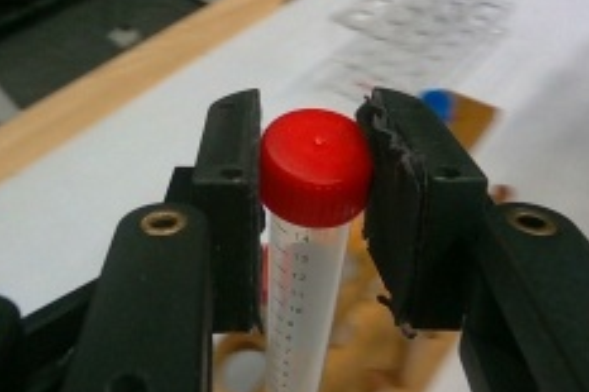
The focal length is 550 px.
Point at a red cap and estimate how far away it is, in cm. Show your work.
Position in the image: (312, 150)
Edge pixels: (315, 110), (315, 226)
Size in pixels = 226 - 110 = 116 px
True size: about 2.1 cm
Distance = focal length * true size / size in pixels = 550 * 2.1 / 116 = 10.0 cm
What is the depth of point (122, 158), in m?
0.434
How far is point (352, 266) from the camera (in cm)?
24.8
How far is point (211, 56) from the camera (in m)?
0.524
